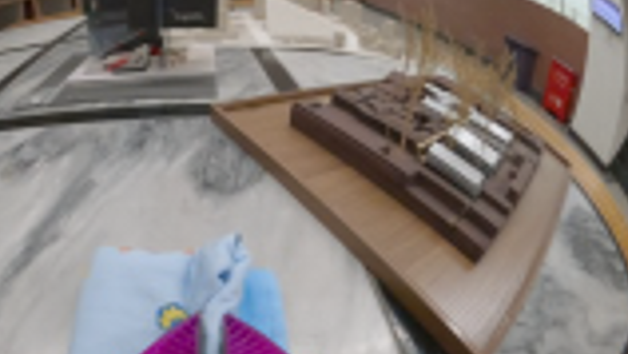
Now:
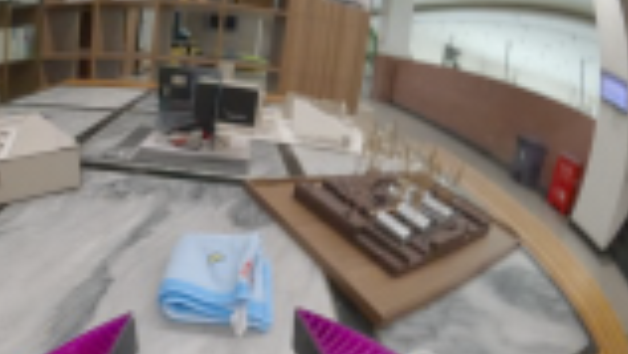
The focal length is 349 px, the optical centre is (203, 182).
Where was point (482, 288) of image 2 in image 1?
[562, 253]
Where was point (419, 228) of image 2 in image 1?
[488, 168]
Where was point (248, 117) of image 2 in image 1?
[207, 16]
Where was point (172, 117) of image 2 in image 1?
[108, 35]
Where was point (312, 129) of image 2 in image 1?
[292, 28]
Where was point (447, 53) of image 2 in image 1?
out of view
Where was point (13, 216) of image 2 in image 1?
out of view
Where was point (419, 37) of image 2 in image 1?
out of view
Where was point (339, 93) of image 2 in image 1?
out of view
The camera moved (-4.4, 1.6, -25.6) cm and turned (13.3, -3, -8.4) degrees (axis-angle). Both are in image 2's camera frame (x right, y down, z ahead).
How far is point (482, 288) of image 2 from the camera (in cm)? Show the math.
Same point in image 1: (562, 253)
Lens distortion: too large to triangulate
Depth ≈ 42.5 cm
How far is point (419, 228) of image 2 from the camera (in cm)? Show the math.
Same point in image 1: (488, 168)
Lens distortion: too large to triangulate
Depth ≈ 52.5 cm
